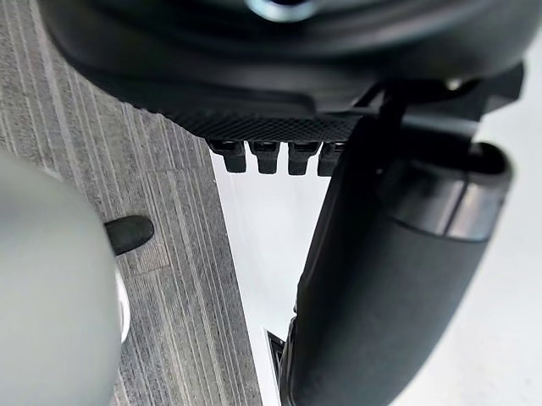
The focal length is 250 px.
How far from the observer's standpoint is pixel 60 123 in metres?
0.48

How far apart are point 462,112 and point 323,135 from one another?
0.04m

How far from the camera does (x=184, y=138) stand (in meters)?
0.61

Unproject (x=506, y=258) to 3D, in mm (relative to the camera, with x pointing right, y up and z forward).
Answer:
(176, -35, 199)

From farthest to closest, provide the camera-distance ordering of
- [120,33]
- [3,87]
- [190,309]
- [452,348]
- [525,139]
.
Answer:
[190,309] → [3,87] → [452,348] → [525,139] → [120,33]

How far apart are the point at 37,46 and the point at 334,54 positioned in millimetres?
689

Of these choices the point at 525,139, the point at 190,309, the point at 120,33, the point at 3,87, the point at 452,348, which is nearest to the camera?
the point at 120,33

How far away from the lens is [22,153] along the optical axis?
17.59 inches

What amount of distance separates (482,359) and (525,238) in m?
0.12

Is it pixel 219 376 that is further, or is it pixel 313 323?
pixel 219 376

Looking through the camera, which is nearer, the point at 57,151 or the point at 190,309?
the point at 57,151

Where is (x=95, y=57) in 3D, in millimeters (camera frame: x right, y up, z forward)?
(-32, 27, 43)

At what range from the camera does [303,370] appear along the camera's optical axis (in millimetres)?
62

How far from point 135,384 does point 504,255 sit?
2.264 feet

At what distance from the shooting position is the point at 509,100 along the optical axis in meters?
0.05

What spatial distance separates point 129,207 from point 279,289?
36.4 cm

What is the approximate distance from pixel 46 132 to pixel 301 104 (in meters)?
0.62

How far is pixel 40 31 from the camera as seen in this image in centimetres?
46.3

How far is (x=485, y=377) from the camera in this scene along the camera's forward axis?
0.23 meters

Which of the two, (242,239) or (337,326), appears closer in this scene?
(337,326)

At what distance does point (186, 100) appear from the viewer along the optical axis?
5.2 centimetres

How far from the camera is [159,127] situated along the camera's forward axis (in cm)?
57.5

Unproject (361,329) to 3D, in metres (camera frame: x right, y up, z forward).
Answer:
(0.016, -0.023, 0.051)
